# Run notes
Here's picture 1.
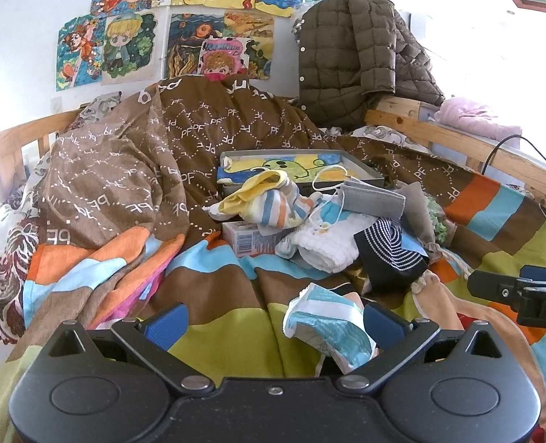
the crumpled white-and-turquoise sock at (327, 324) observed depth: 17.5 centimetres
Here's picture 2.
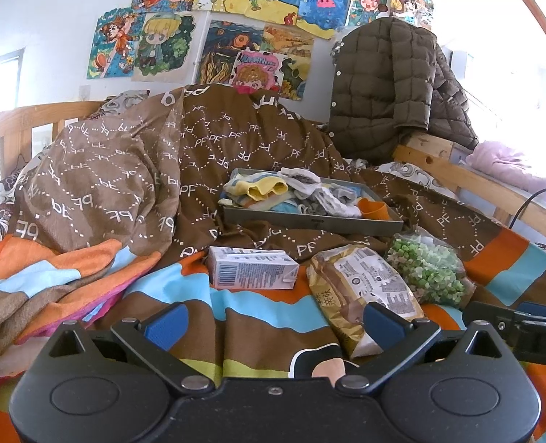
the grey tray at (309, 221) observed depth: 48.6 centimetres
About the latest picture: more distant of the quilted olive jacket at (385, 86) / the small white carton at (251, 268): the quilted olive jacket
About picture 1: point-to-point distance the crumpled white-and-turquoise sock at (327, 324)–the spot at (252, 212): 20.9 centimetres
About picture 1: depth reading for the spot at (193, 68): 112.0 centimetres
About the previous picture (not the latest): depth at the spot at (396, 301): 30.6 centimetres
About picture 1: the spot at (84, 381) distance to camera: 4.8 centimetres
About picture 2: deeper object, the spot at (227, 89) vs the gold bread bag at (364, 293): the spot at (227, 89)
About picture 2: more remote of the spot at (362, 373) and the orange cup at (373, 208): the orange cup at (373, 208)
